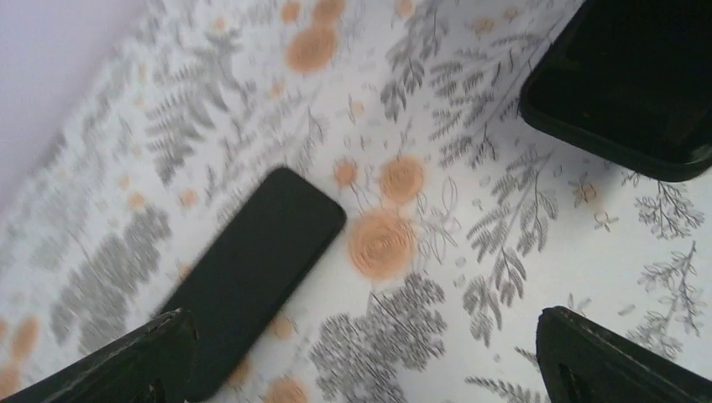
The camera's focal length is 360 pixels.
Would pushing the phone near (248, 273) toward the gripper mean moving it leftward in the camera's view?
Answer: No.
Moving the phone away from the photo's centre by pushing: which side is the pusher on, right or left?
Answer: Right.
